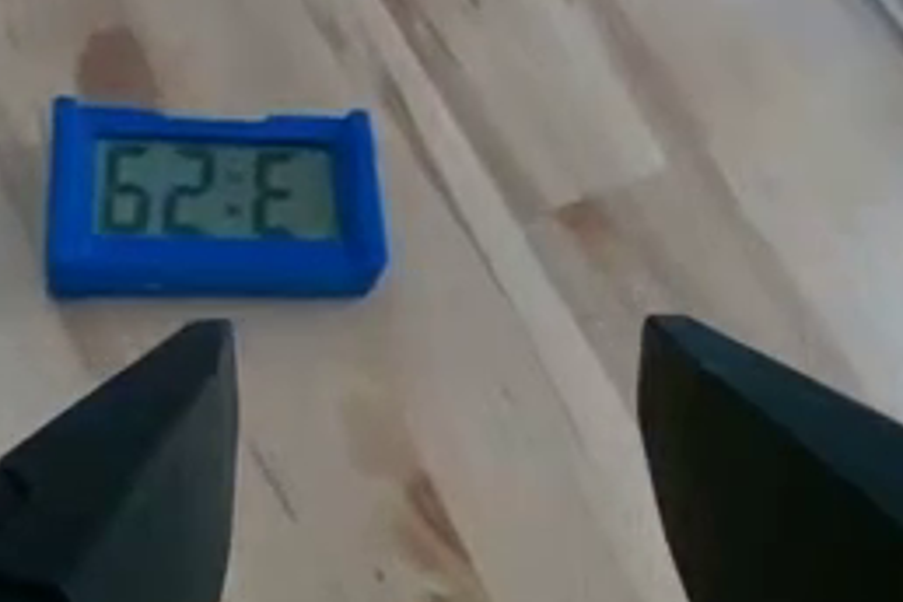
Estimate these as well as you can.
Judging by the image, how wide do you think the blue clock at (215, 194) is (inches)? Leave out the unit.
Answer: 1.4
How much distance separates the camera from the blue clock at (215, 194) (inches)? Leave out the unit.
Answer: 8.4
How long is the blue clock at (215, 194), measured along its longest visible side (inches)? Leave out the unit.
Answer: 2.5
